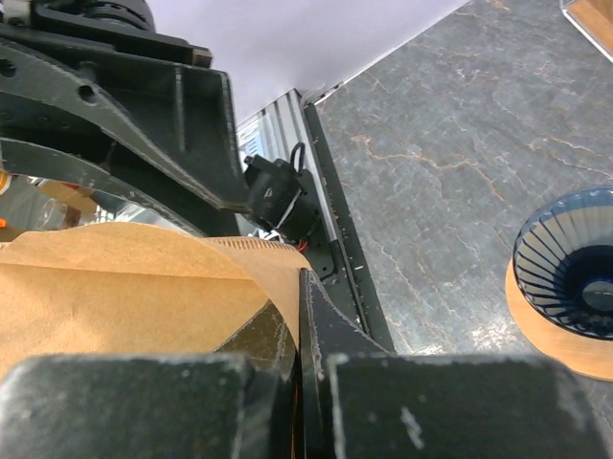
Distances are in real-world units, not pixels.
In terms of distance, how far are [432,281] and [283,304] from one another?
417mm

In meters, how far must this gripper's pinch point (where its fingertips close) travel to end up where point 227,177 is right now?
0.058

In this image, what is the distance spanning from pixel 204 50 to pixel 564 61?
502 mm

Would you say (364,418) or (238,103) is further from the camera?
(238,103)

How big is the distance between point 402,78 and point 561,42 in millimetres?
217

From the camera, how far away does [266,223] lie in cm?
54.1

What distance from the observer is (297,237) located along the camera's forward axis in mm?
586

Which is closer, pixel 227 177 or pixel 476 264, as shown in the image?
pixel 227 177

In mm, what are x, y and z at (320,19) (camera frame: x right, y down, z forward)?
(23, -357, 698)

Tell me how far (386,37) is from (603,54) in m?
0.339

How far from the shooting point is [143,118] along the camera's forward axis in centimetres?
17.7

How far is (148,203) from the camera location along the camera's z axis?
188 mm

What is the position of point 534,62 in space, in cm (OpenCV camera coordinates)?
(30.0, -21.9, 53.9)

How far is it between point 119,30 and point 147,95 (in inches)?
1.28

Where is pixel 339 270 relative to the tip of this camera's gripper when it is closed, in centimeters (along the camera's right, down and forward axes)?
(4.8, 3.8, 41.5)

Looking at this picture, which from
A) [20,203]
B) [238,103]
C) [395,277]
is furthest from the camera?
[20,203]

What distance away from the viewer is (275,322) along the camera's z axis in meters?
0.096

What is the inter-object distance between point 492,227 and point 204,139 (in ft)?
1.295

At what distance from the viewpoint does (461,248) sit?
19.20 inches

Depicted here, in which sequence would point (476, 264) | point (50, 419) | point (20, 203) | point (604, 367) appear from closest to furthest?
point (50, 419) → point (604, 367) → point (476, 264) → point (20, 203)

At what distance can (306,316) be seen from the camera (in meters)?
0.100

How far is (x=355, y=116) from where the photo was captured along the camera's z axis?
679 mm

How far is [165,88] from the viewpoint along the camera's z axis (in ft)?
0.611

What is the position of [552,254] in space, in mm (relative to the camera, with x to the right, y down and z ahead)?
(169, 18, 283)

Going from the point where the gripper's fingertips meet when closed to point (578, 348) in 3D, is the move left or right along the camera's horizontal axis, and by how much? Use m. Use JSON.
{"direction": "right", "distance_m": 0.179}

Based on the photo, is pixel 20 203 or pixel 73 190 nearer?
pixel 73 190

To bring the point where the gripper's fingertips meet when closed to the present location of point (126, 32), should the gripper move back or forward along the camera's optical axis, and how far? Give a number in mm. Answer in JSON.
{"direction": "forward", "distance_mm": 37}
